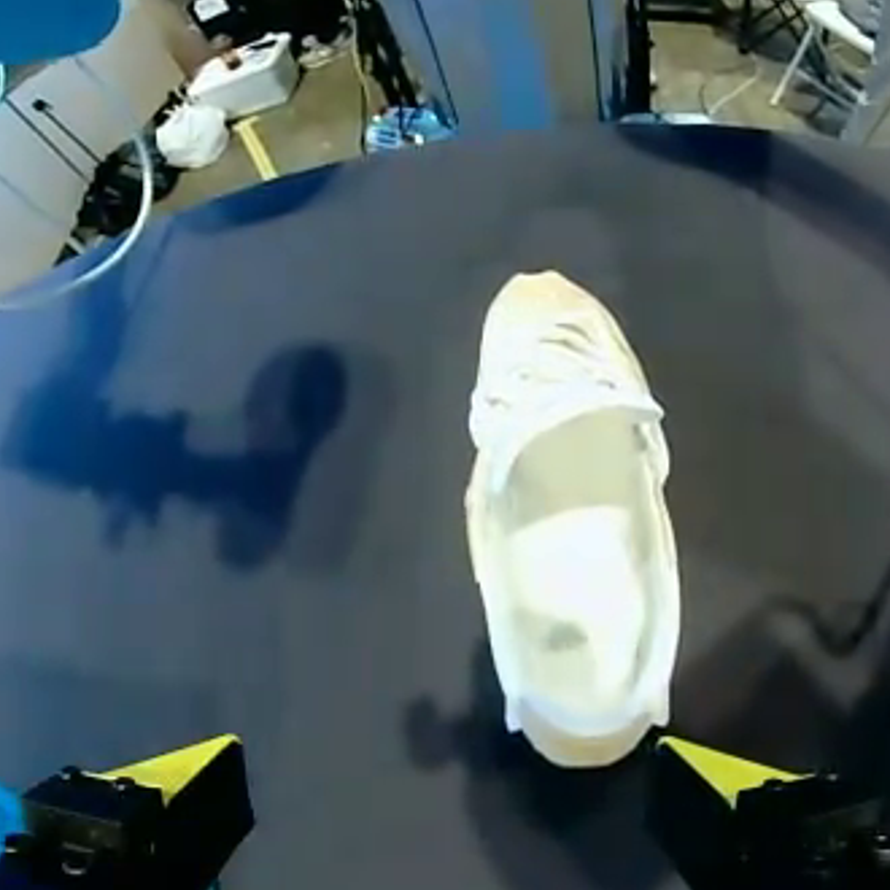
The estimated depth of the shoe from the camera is 30 cm.
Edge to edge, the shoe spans 9 cm.
